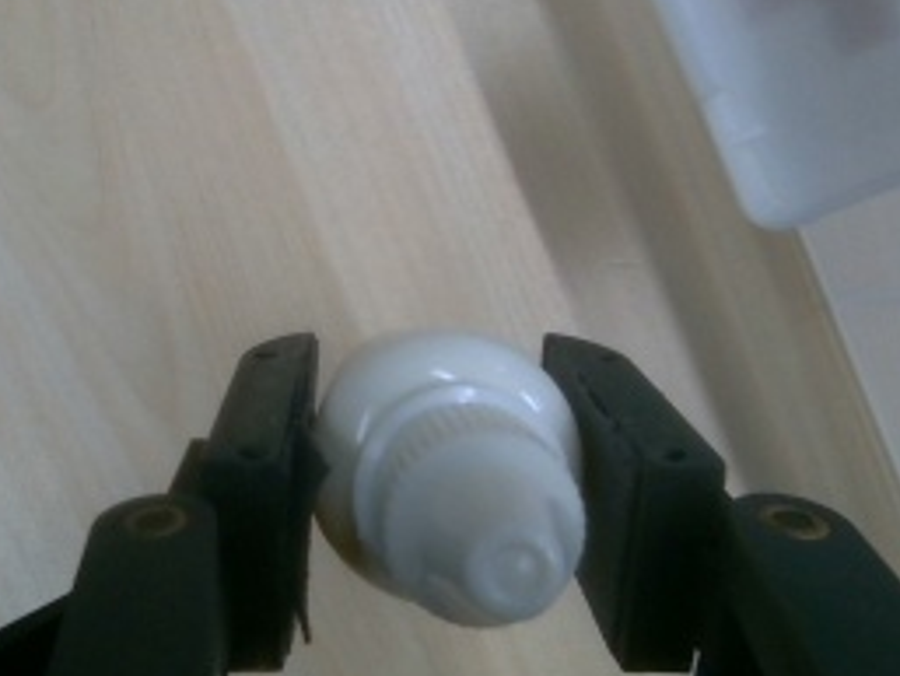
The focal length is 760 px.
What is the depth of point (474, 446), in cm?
7.3
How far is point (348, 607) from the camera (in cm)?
17.4
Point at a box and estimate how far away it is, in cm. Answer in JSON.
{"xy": [859, 68], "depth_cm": 10.9}
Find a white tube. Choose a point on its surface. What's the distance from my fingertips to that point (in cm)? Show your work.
Where the fingertips would meet: at (416, 387), depth ≈ 11.2 cm
White tube: at (446, 464), depth ≈ 7.3 cm
Ahead = object depth − fingertip depth = 7.3 − 11.2 = -3.9 cm
Right of the fingertips ≈ 0.0 cm
Down from the fingertips ≈ 0.5 cm
Total distance = √(ahead² + right² + down²) = √((-3.9)² + 0.0² + 0.5²) = 3.9 cm
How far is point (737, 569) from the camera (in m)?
0.066
